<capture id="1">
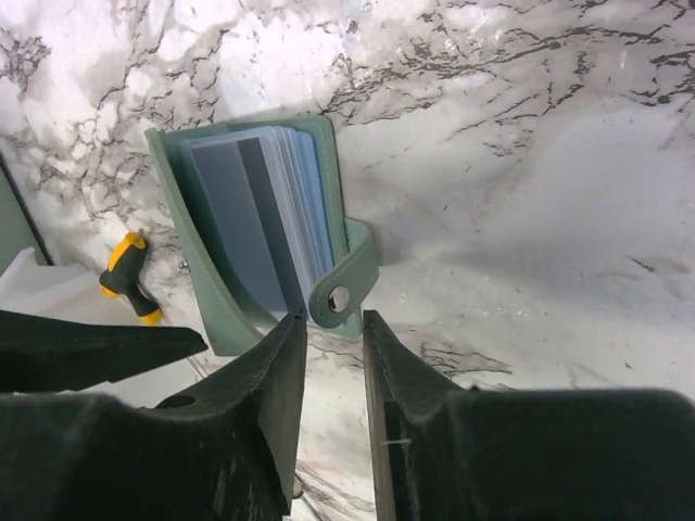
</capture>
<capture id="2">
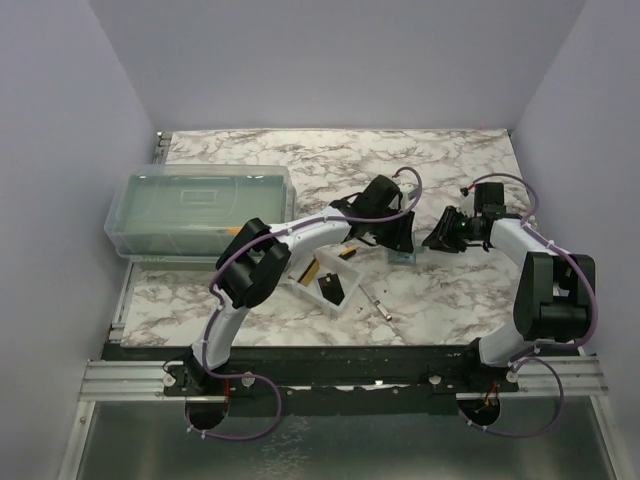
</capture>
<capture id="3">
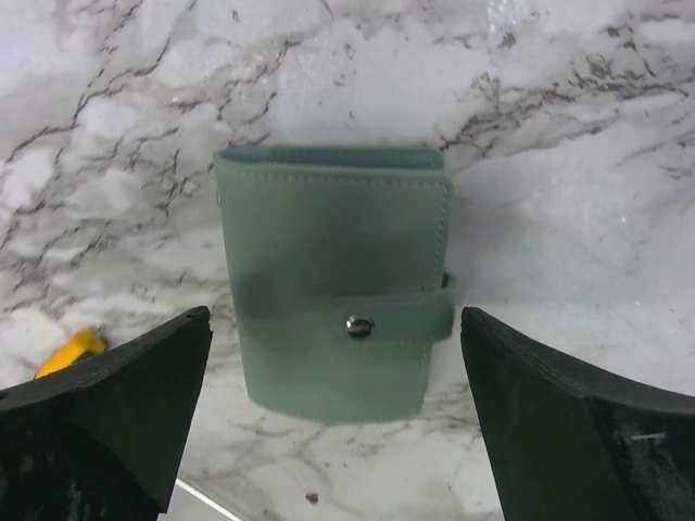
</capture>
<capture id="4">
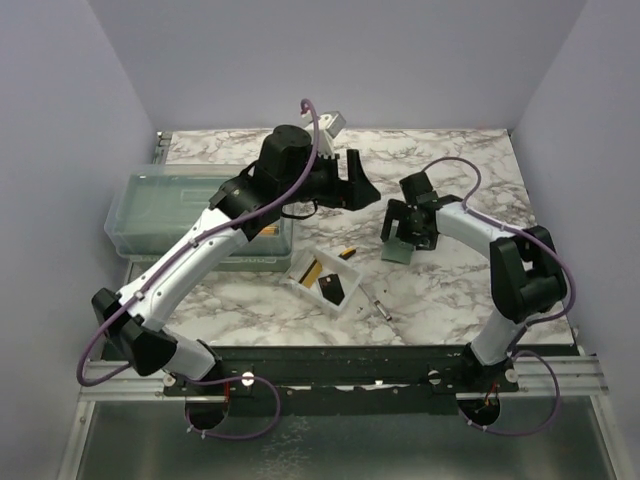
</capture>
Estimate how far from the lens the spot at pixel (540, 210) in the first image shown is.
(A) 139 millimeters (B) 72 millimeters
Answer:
A
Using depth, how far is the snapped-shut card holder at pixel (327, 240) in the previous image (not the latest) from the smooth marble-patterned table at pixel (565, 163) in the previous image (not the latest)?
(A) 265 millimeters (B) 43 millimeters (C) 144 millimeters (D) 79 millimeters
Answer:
D
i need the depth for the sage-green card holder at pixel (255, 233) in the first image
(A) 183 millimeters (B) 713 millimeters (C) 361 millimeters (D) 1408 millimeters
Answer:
A
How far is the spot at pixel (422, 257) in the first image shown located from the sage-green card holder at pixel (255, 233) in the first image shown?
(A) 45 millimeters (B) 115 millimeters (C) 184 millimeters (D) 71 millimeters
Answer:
D
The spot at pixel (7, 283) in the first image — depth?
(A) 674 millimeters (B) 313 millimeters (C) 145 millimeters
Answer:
B
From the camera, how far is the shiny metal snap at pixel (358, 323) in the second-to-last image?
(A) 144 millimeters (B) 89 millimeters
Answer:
A
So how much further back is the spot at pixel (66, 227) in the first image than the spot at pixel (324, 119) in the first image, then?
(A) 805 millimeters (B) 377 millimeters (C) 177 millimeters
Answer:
C
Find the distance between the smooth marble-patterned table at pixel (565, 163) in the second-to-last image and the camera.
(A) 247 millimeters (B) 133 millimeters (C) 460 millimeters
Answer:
B
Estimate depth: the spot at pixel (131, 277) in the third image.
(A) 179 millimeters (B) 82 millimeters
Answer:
A
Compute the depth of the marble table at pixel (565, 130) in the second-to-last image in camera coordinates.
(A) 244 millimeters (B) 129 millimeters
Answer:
B
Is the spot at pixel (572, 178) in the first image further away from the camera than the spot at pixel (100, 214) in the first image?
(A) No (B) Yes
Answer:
A
